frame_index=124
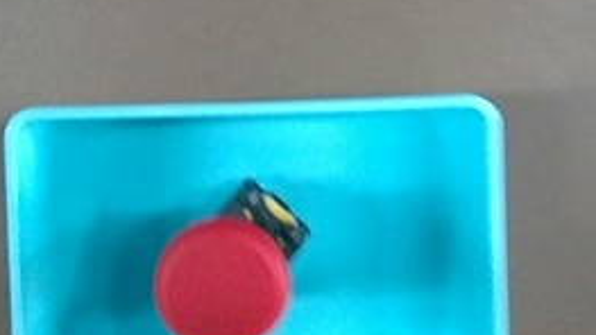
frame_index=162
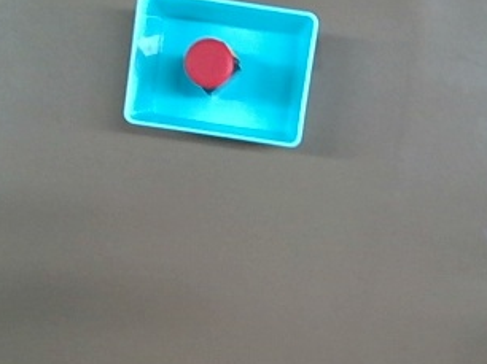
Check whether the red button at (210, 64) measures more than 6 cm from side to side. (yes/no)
no

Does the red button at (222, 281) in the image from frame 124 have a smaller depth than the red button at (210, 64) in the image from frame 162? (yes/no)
yes

